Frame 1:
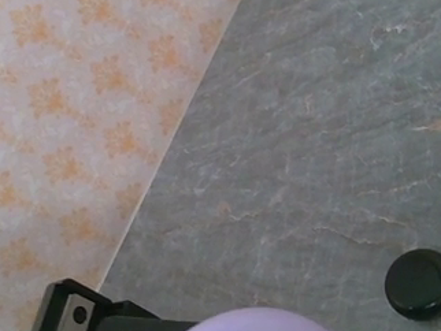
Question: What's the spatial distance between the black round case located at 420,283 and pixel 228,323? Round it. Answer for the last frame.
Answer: approx 29 cm

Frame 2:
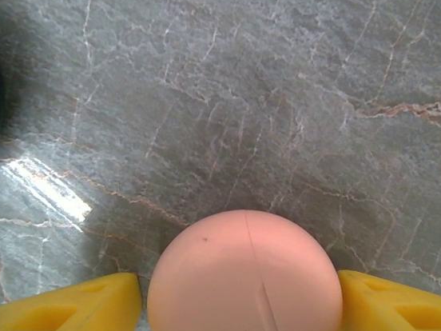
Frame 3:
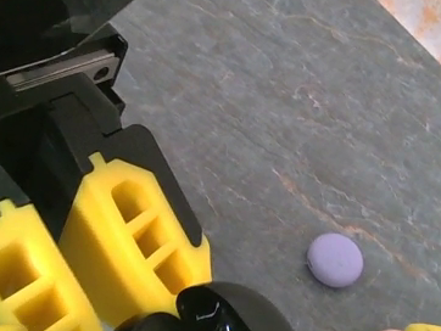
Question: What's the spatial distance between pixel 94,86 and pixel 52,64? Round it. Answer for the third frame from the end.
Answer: It comes to 7 cm.

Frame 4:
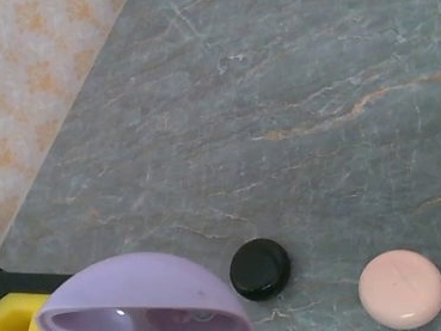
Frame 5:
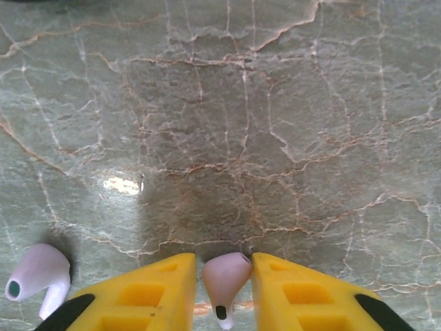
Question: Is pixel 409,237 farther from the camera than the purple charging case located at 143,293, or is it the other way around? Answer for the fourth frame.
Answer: Pixel 409,237 is more distant.

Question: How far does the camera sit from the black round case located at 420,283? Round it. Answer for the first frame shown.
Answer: About 36 cm.

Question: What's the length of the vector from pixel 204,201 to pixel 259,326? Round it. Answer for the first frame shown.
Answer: Just about 51 cm.

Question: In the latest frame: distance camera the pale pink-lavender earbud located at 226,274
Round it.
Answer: About 8 cm.

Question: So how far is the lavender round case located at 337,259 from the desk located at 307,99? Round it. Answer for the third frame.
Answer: My estimate is 21 cm.

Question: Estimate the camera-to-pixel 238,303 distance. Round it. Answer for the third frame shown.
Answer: Looks like 11 cm.

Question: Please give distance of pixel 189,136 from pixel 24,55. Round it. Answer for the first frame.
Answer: About 24 cm, straight-line.

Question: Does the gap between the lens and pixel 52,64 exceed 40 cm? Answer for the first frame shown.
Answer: Yes.

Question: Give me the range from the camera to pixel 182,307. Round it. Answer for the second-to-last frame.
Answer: I'd estimate 9 cm.

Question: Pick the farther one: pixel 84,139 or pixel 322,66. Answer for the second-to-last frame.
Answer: I think pixel 84,139.

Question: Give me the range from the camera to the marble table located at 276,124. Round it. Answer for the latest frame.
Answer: It's about 8 cm away.

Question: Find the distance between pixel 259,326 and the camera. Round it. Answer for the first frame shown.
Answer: Roughly 11 cm from the viewpoint.

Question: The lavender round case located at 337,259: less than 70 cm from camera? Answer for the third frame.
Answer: Yes.

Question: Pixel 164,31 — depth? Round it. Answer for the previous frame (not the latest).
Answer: 64 cm or so.

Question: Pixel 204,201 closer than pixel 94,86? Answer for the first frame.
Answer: Yes.

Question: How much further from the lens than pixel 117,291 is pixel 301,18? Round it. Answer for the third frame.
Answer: Roughly 52 cm.

